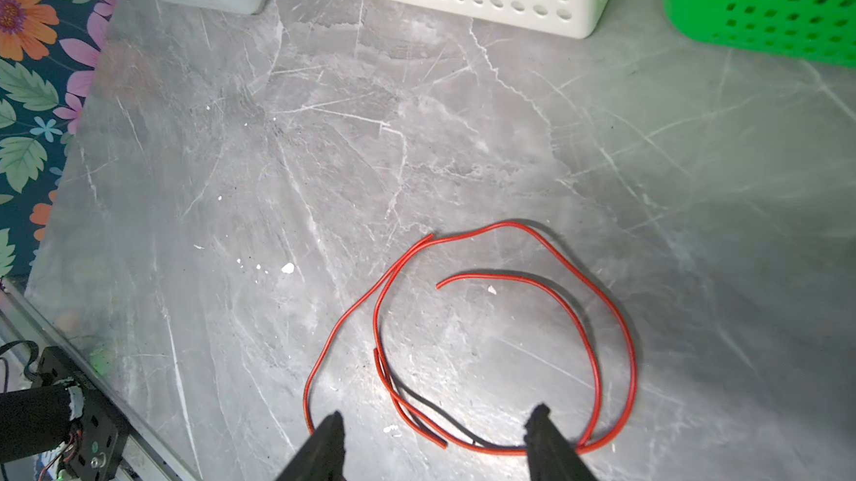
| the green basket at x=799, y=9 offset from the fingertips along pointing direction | 92mm |
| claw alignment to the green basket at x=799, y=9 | right by 146mm, up by 109mm |
